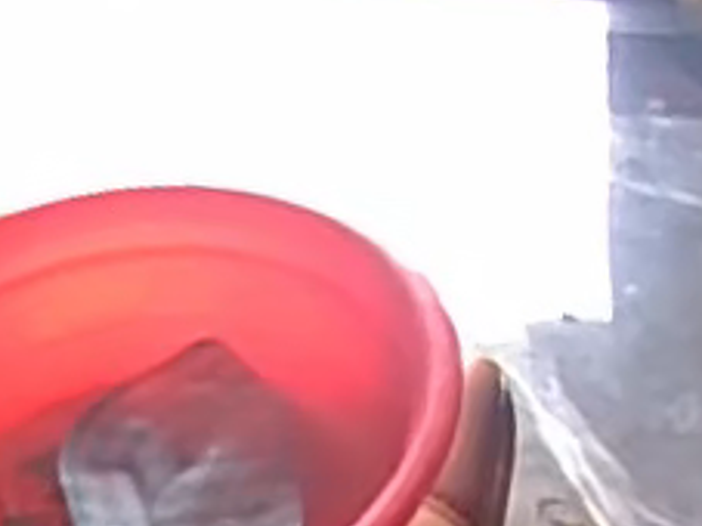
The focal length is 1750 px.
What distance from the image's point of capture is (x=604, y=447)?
56.52 inches

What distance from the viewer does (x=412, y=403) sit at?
35.03 inches

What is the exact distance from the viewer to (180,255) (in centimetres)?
93.0

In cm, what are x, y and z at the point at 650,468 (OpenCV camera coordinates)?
(24.6, 16.9, 141.5)

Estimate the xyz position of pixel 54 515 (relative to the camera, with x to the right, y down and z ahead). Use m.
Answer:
(-0.141, 0.121, 0.858)

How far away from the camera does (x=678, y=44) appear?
197.4 cm

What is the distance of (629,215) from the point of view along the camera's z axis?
1.72 meters

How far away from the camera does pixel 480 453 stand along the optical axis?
0.91 metres

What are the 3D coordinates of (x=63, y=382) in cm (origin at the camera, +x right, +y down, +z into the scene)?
(-14.4, 6.1, 91.1)

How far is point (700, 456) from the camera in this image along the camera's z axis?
142.5 cm

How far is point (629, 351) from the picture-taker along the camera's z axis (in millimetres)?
1516

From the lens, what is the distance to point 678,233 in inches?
65.93
